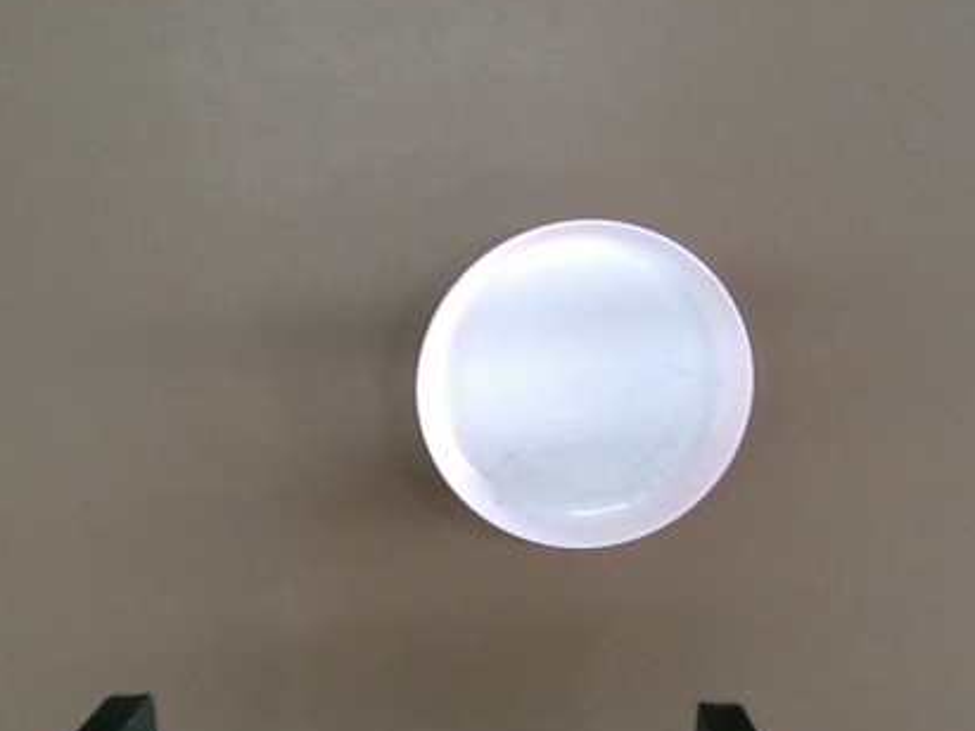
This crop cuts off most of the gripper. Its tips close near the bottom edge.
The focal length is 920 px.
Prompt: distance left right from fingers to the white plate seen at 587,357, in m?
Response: Roughly 0.066 meters right.

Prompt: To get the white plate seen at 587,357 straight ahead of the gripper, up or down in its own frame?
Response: It's up.

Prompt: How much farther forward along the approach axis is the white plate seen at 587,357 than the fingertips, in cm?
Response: 35.8 centimeters.

